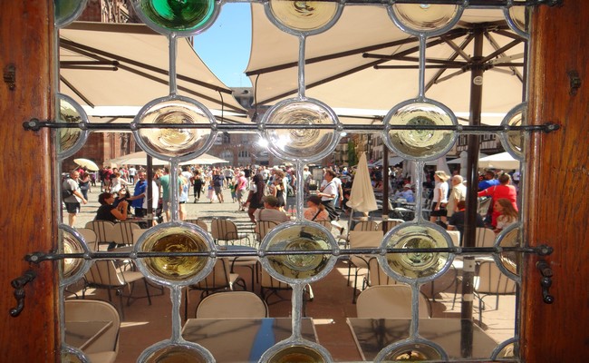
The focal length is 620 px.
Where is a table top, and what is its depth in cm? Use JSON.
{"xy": [427, 330], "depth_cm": 308.1}
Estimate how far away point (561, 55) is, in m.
2.32
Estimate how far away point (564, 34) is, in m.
2.32
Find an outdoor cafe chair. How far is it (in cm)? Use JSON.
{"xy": [390, 302], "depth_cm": 406.7}
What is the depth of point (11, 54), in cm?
223.9
